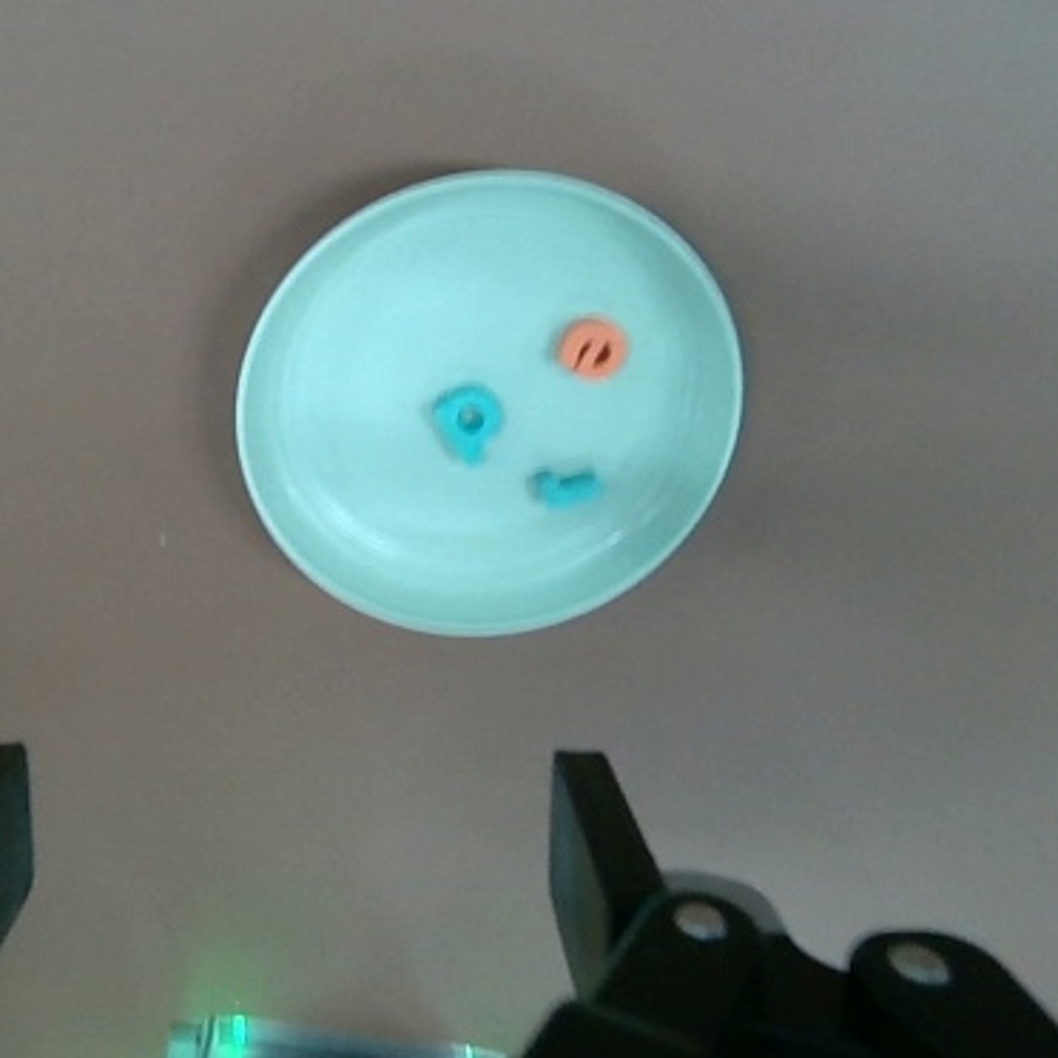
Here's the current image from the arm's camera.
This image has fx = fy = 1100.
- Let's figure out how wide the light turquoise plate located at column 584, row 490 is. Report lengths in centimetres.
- 19.7 centimeters
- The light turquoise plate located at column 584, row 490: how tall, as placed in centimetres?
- 2.0 centimeters
